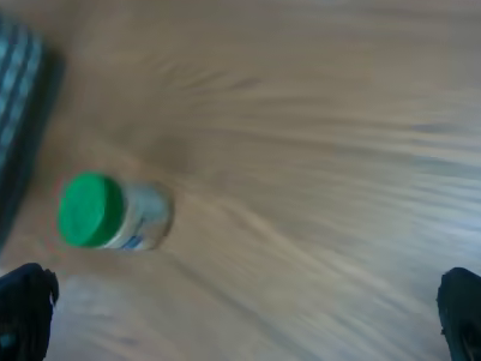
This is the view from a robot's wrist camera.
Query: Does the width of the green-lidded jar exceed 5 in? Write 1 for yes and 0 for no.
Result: 0
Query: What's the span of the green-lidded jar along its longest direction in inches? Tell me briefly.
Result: Approximately 4.0 in.
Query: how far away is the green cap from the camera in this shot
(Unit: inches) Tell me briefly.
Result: 13.2 in from the camera.
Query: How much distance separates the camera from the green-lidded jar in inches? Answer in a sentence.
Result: It's roughly 13.3 in from the lens.
